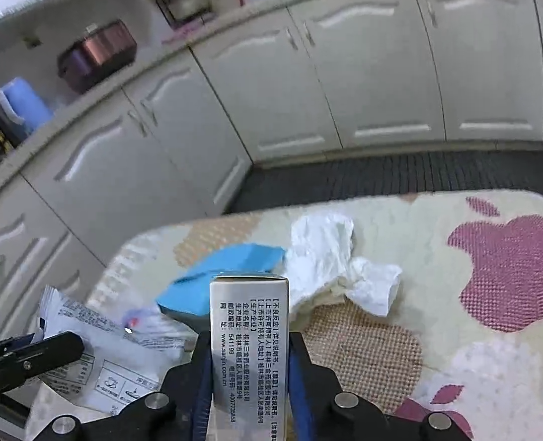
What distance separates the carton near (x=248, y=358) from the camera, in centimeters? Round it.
I'd say 10 centimeters.
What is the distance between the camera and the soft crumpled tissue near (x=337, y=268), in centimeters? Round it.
I'd estimate 22 centimeters.
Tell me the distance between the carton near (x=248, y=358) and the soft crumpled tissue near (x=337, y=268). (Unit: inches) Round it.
Looks like 5 inches.
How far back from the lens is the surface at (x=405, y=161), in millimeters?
It's roughly 1170 millimeters from the lens.
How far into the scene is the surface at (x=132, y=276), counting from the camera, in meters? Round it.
Maybe 0.38 meters.
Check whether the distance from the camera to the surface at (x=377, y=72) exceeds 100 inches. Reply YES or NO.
NO
